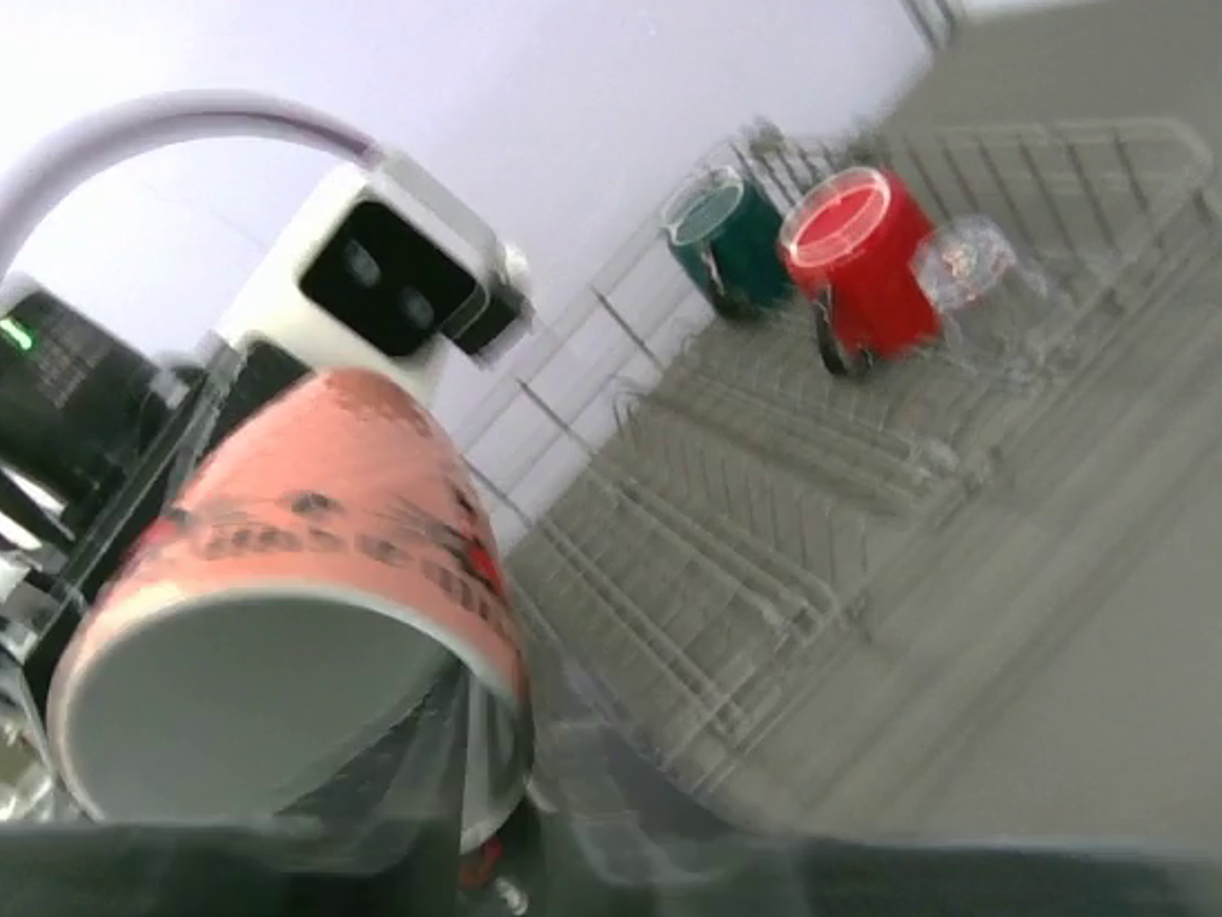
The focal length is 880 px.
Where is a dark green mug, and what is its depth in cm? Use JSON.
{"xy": [722, 221], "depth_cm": 66.1}
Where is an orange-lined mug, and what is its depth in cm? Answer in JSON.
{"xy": [312, 584], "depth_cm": 10.9}
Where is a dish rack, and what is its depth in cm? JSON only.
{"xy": [717, 510], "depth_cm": 61.7}
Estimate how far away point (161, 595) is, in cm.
11.0
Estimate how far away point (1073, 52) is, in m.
0.638
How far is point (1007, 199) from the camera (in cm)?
59.2
